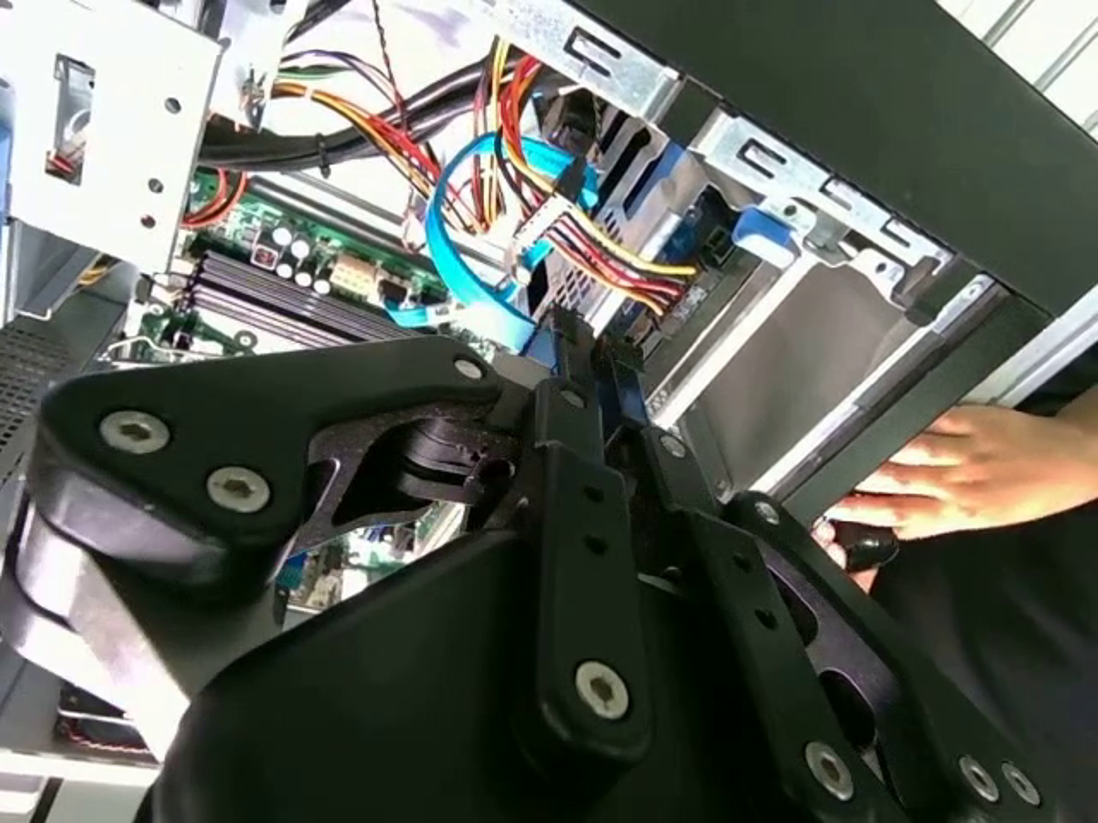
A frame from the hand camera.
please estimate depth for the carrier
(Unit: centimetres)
18.0
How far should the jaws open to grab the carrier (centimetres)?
1.1
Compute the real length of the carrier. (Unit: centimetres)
1.9
